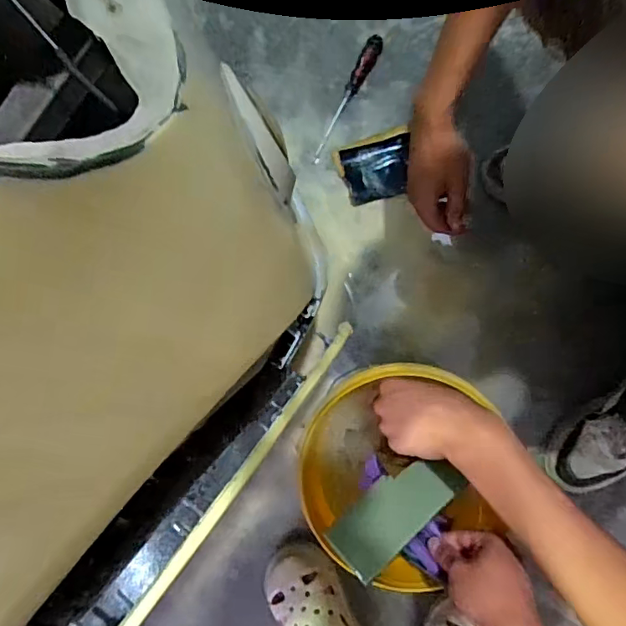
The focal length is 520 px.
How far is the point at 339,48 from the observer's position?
89.5cm

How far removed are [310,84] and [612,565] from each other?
31.84 inches

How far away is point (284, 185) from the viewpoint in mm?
420

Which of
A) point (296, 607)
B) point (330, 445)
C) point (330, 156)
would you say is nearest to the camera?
point (330, 445)

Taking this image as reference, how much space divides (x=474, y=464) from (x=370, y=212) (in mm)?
520

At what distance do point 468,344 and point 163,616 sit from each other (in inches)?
27.50

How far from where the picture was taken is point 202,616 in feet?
2.930

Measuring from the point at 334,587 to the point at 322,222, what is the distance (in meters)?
0.602

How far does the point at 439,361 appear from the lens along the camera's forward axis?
0.846m

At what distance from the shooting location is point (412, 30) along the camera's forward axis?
0.870 metres

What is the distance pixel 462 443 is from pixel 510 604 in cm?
13.7

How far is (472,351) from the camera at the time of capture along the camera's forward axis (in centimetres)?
83.7

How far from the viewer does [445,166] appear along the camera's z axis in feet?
2.019

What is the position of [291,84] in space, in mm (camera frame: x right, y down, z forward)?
(-37, -399, 900)

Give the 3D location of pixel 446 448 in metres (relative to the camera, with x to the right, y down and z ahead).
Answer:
(0.125, 0.127, 0.482)

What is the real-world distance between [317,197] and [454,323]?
0.315 m

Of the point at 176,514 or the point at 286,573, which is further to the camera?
the point at 286,573

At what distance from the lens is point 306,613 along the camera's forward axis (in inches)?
30.97

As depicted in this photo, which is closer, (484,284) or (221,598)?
(484,284)

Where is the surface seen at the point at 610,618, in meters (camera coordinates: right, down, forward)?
(0.231, 0.237, 0.400)

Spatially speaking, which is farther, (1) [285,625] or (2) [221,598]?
(2) [221,598]

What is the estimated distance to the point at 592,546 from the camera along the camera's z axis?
41.7 cm

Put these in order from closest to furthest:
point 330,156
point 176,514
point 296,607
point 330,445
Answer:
point 176,514 → point 330,445 → point 296,607 → point 330,156
